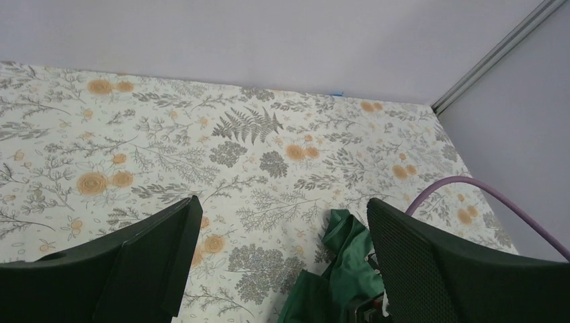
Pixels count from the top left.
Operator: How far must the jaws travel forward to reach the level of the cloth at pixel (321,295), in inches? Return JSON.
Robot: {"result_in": 1.8}
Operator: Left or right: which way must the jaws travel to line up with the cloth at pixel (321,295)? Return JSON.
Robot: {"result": "right"}
